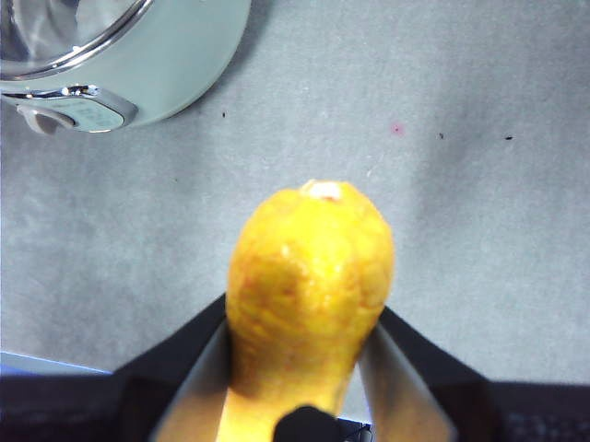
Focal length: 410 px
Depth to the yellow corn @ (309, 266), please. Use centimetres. From the viewpoint of this photo, the yellow corn @ (309, 266) is 8.7 cm away.
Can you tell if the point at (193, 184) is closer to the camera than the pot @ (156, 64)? no
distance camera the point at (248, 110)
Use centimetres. The point at (248, 110) has a depth from the camera of 38.9 cm.
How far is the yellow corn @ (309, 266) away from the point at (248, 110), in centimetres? The distance from the yellow corn @ (309, 266) to the point at (248, 110) is 32.5 cm.
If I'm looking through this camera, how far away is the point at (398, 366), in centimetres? The distance from the camera to the point at (398, 366) is 9.0 cm.
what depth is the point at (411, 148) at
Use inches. The estimated depth of the point at (411, 148) from the camera is 14.2 in.
